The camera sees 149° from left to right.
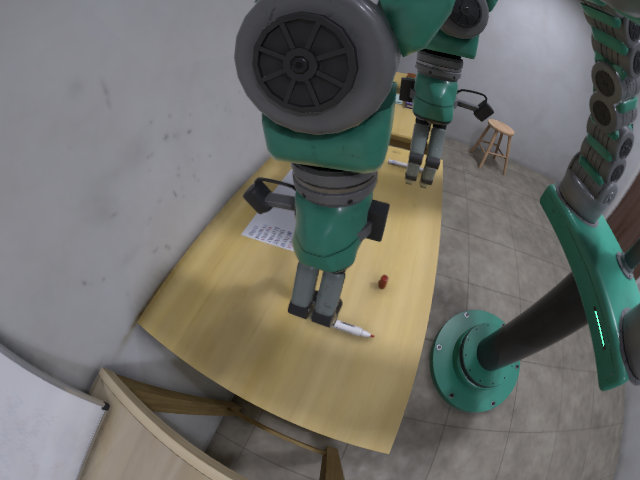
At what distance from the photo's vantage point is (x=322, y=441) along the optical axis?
2.586 feet

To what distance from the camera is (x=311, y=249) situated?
16.9cm

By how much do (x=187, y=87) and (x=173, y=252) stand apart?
13.41 inches

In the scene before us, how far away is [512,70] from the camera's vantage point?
4.675 ft

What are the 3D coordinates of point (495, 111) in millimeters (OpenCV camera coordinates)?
(1813, -1328, 1831)

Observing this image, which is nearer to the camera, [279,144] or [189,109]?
[279,144]

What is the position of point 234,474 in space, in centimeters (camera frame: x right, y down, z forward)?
(-12.7, 34.8, 22.9)

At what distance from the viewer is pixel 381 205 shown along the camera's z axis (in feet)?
0.584

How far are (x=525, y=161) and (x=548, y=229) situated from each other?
3.450ft

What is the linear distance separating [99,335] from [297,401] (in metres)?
0.380

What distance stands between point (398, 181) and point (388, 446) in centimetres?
60.0

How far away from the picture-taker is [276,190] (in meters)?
0.616

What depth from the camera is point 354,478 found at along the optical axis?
66.7cm

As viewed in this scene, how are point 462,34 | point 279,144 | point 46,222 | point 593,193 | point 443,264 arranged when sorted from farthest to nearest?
point 443,264
point 593,193
point 46,222
point 462,34
point 279,144

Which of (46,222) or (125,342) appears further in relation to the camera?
(125,342)

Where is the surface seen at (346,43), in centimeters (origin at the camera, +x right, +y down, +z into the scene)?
(0.9, -6.8, 6.5)

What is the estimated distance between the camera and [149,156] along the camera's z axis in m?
0.340

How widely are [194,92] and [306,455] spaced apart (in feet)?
4.143

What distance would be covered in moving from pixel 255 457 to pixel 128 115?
1.221 metres

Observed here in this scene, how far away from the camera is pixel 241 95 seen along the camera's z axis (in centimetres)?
50.4

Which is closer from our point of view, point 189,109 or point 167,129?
point 167,129

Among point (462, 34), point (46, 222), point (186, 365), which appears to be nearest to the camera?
point (462, 34)

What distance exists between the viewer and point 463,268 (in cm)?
129.8
